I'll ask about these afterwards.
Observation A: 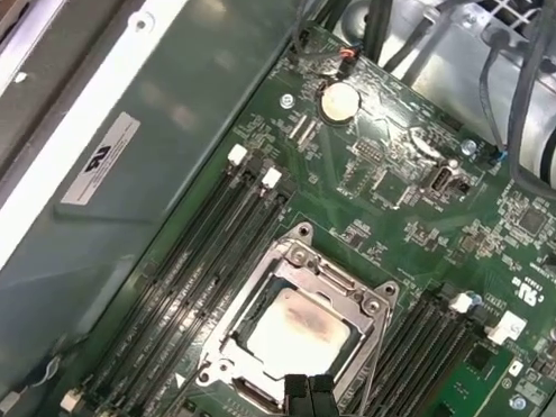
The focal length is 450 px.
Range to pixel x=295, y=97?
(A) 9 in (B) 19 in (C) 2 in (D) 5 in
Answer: (A)
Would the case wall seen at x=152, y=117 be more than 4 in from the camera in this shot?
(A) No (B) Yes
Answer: (B)
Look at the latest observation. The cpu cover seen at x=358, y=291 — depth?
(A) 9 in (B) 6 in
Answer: (A)
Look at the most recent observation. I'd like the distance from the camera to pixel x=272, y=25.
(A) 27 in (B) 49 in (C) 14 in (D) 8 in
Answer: (D)
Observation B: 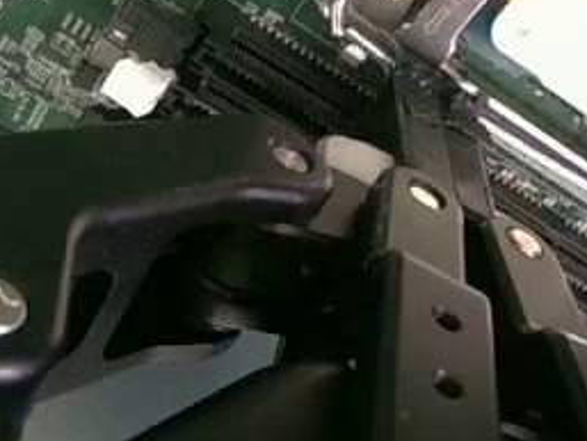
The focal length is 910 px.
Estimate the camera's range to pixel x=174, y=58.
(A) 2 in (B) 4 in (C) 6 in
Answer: (C)
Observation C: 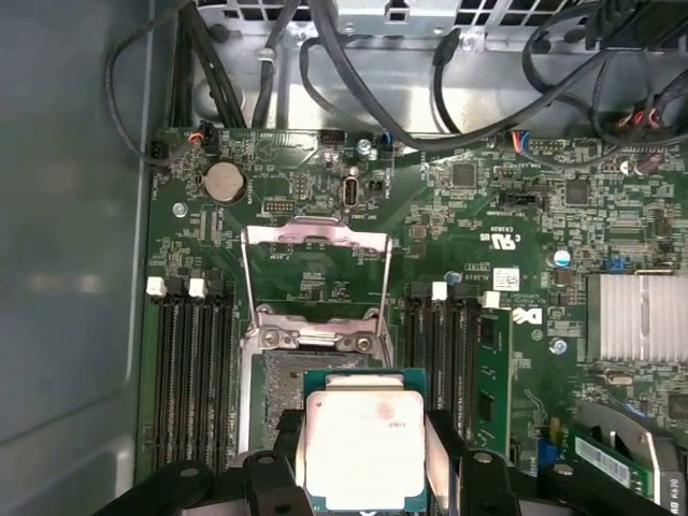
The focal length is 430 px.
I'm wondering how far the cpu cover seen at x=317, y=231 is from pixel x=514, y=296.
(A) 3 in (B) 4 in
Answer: (B)
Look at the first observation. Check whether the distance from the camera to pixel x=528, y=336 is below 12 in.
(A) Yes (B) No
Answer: (A)
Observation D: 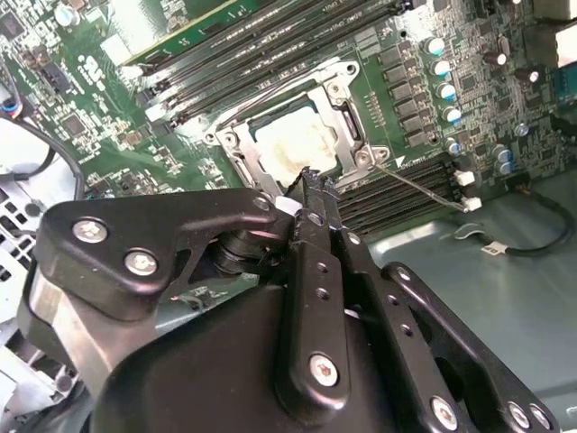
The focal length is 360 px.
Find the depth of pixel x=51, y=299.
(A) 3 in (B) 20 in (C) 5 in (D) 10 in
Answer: (A)
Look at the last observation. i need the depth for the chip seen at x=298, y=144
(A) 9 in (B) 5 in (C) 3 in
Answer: (A)
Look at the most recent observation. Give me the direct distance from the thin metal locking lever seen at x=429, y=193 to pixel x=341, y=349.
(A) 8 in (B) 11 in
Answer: (A)
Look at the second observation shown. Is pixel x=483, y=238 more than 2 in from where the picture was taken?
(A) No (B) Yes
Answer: (B)
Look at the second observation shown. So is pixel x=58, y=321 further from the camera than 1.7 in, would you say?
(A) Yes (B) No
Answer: (A)
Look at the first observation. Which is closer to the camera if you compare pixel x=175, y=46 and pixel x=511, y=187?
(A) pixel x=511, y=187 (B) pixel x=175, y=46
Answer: (B)
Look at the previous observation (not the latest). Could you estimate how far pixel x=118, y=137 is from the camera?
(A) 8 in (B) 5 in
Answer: (A)
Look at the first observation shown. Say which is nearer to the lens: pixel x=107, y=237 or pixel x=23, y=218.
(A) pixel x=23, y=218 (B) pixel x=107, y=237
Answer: (A)
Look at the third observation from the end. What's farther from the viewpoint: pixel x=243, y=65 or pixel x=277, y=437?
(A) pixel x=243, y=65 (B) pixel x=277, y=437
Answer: (A)
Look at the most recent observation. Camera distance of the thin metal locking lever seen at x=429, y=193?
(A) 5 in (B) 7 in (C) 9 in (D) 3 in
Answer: (C)
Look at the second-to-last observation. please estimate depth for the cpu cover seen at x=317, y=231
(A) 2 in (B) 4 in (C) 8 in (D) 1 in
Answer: (C)
